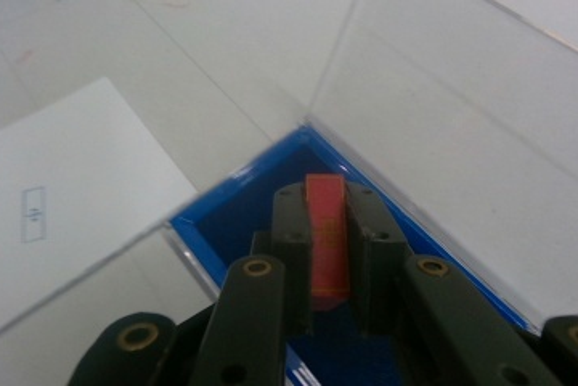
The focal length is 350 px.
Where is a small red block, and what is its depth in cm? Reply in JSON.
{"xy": [326, 234], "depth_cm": 9.5}
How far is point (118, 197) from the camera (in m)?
0.174
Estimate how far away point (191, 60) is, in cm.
22.0
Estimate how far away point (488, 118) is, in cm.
20.1
